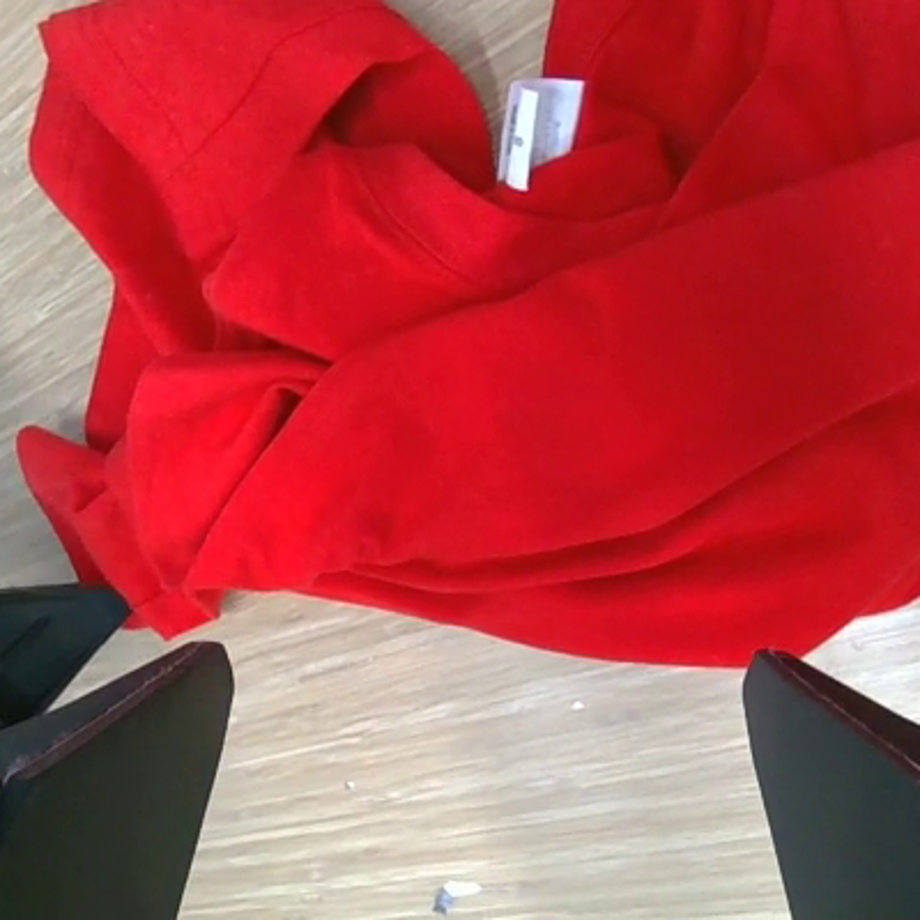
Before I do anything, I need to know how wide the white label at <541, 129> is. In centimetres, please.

The breadth of the white label at <541, 129> is about 2 centimetres.

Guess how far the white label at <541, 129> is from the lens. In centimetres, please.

The distance between the lens and the white label at <541, 129> is 24 centimetres.

